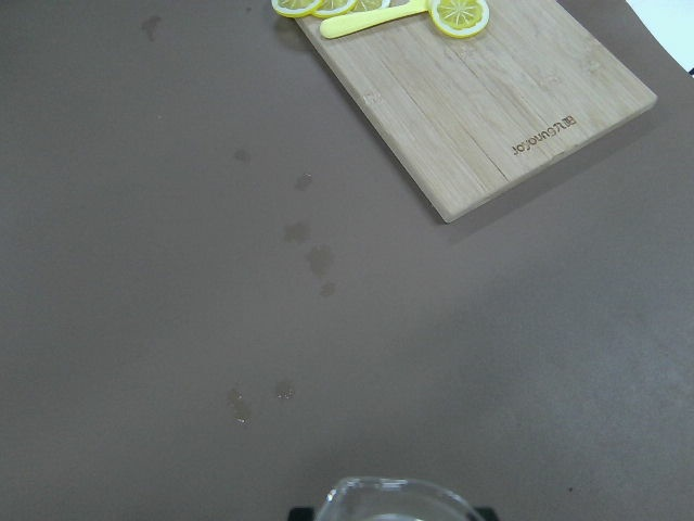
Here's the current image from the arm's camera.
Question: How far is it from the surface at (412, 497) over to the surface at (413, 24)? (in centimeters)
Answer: Just about 47.0 cm.

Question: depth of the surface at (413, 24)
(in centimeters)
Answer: Roughly 51.6 cm.

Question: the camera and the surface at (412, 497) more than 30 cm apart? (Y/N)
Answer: N

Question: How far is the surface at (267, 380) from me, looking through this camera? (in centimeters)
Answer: The camera is 40.1 cm from the surface at (267, 380).

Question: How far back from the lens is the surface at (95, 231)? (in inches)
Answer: That's 18.0 in.

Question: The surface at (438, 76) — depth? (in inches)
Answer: Close to 19.3 in.

